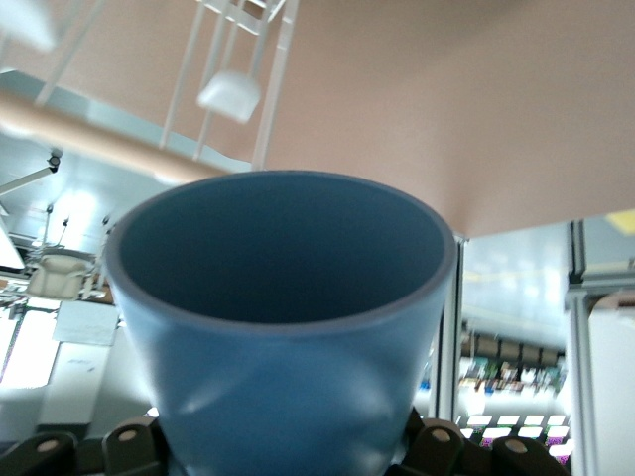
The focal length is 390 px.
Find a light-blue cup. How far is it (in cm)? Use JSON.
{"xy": [283, 328], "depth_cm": 6.9}
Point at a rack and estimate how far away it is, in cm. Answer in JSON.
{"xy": [243, 59], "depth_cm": 33.0}
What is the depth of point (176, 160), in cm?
17.2
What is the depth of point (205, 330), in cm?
6.8
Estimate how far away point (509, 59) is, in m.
0.297
